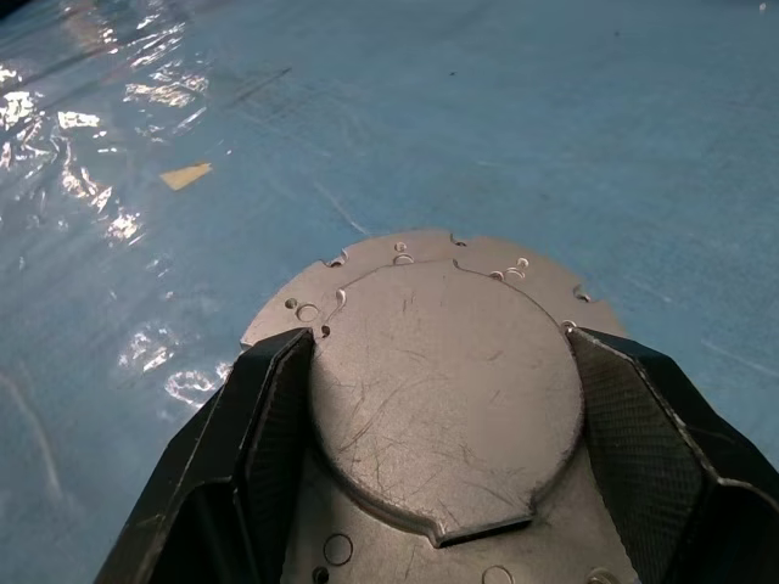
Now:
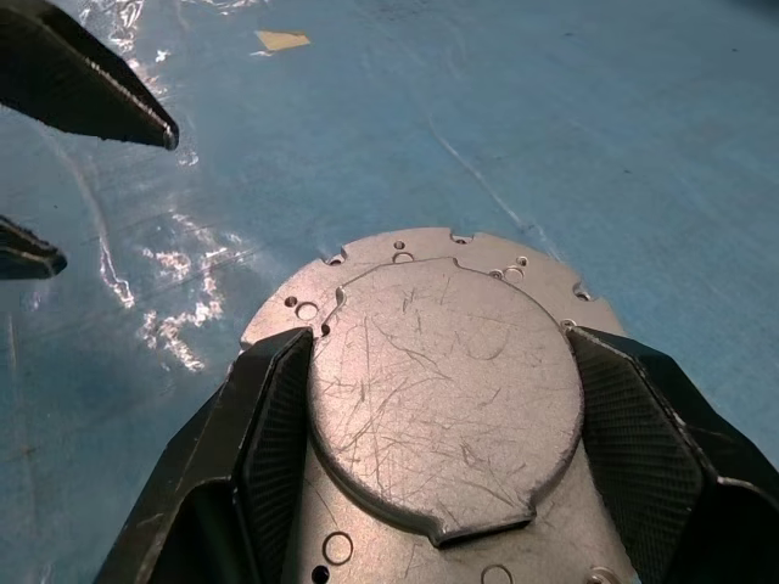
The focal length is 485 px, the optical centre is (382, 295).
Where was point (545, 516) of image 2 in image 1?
moved
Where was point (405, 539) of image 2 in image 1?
moved
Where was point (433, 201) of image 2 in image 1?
hidden
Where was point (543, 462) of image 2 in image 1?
moved
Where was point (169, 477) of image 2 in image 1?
on the gripper
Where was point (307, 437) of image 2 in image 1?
on the gripper
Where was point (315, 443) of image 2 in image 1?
on the gripper
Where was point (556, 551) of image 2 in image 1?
moved
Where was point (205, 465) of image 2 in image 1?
on the gripper
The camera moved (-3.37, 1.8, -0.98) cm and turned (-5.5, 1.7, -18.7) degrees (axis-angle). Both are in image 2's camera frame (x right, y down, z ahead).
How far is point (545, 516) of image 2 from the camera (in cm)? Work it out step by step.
Match in image 1: it moved, so can't triangulate
Estimated depth ≈ 8.0 cm
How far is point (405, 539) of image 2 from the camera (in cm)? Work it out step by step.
Match in image 1: it moved, so can't triangulate
Estimated depth ≈ 7.8 cm
